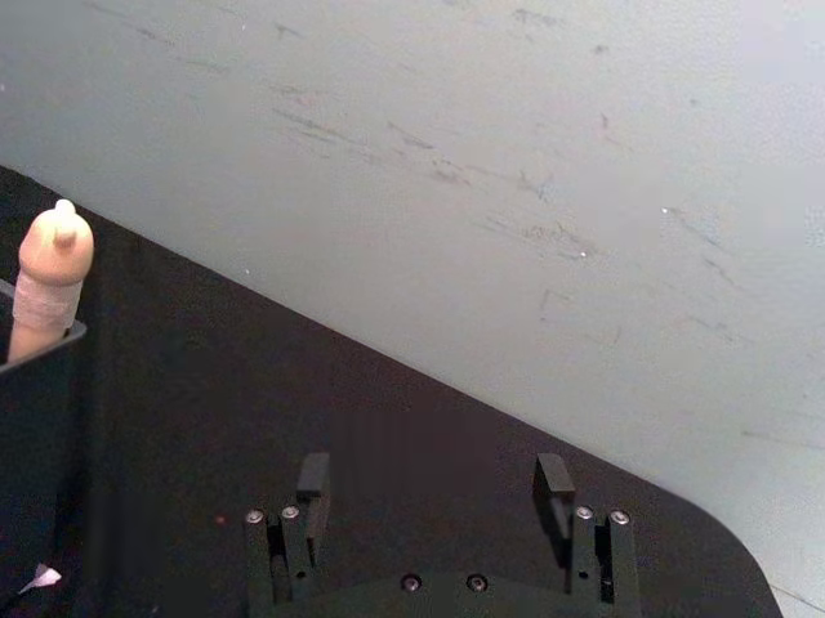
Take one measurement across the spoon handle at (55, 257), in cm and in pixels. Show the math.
Real size ≈ 4.5 cm
Edge pixels: (45, 346), (62, 199)
Apparent size = √((62 - 45)² + (346 - 199)²) = 148 px
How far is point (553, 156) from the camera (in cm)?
37.1
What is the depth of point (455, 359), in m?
0.452
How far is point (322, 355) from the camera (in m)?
0.424
